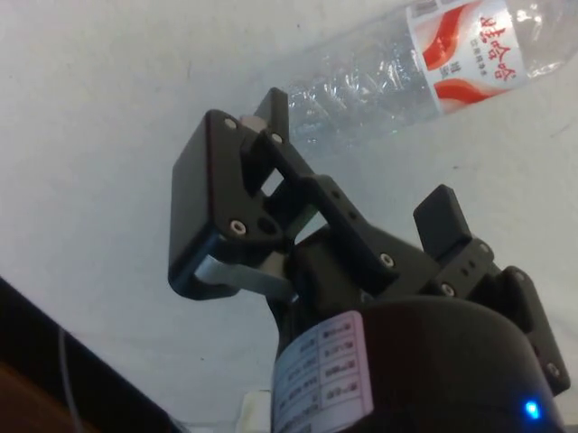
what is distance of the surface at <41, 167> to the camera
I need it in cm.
44.9 cm
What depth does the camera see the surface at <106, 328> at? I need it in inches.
24.4 in
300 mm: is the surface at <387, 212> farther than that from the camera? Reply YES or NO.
YES
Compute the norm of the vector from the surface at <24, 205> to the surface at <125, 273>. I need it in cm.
11.3 cm
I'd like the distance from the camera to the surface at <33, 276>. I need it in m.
0.557 m
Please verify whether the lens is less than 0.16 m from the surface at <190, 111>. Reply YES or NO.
NO
